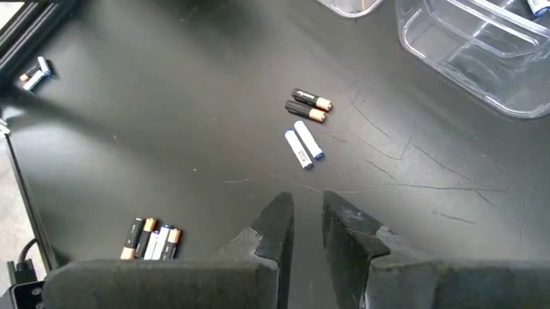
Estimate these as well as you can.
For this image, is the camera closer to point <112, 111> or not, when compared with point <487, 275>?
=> nope
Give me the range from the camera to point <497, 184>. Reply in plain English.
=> 22.1 centimeters or so.
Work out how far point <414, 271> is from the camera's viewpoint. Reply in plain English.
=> Its depth is about 4.5 centimeters.
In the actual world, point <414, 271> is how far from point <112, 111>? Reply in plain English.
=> That's roughly 43.6 centimeters.
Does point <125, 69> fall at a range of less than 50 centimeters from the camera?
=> yep
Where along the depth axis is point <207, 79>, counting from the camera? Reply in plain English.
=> 34.4 centimeters or so.
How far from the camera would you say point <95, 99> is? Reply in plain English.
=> The camera is 40.5 centimeters from point <95, 99>.
